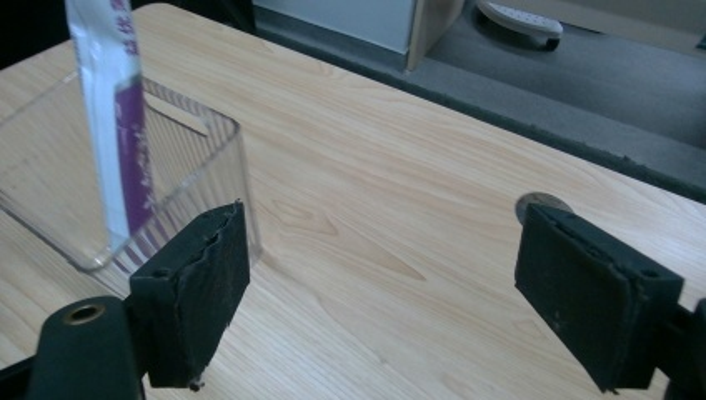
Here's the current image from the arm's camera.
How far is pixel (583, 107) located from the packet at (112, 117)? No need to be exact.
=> 1.57 m
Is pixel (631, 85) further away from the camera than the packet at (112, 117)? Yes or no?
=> yes
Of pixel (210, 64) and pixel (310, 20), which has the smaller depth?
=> pixel (210, 64)
